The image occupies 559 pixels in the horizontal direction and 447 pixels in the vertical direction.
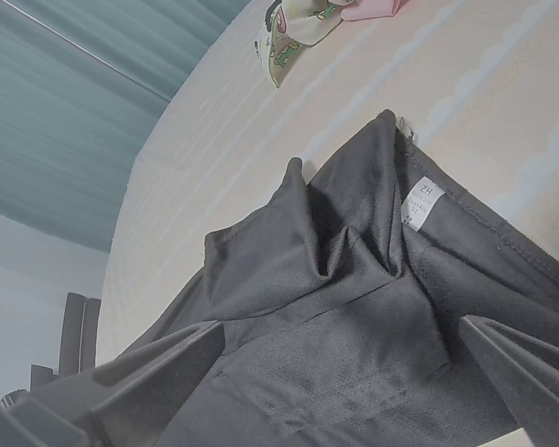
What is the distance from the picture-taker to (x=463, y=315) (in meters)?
0.097

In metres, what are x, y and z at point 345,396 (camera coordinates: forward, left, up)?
(0.124, -0.031, -0.095)

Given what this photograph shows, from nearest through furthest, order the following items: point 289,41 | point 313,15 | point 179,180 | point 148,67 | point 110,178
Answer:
point 313,15
point 289,41
point 179,180
point 148,67
point 110,178

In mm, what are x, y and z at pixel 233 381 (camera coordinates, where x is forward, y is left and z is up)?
(196, 41, -128)

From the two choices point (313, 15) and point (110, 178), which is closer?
point (313, 15)

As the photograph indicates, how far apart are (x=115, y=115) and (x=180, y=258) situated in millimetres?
1622

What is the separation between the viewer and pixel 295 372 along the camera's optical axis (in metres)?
0.153

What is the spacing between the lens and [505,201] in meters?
0.097

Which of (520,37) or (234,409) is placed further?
(234,409)

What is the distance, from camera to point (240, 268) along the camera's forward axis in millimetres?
226

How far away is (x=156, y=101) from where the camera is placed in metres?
1.494

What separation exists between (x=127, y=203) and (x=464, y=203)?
3.873 ft

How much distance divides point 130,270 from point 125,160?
4.786 ft

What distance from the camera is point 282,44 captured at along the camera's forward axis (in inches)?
11.63

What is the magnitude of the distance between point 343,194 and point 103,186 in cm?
219.2

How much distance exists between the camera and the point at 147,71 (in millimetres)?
1343

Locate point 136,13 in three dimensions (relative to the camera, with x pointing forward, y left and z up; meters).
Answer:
(1.084, 0.852, 1.097)

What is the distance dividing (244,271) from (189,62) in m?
1.599

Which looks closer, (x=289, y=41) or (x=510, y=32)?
(x=510, y=32)

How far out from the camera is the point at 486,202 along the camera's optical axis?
105 millimetres

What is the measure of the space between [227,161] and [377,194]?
26.1 centimetres

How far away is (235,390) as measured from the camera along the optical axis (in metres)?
0.193

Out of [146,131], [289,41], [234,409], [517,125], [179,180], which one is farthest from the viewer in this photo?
[146,131]
